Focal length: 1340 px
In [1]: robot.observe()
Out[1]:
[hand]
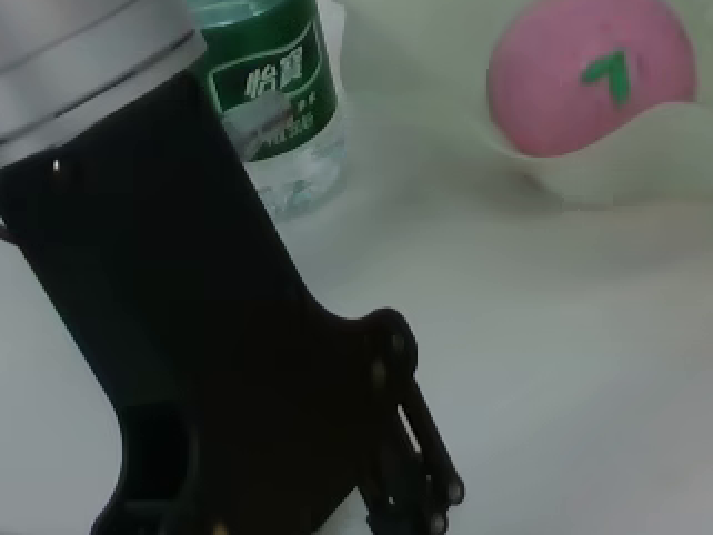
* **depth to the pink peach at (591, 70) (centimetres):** 44
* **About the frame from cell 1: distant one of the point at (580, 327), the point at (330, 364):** point at (580, 327)
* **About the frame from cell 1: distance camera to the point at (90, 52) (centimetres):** 23
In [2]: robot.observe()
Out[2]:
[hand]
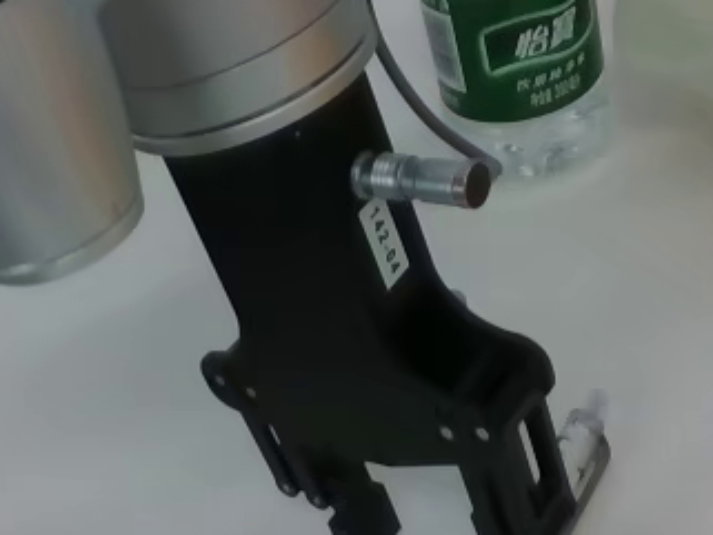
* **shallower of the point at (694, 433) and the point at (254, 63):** point at (254, 63)
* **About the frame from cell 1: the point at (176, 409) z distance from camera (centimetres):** 24
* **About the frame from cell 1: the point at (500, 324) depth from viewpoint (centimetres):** 42
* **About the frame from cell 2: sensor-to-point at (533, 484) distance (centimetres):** 30
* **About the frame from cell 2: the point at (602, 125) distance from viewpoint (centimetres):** 49
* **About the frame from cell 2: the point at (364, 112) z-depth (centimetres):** 24
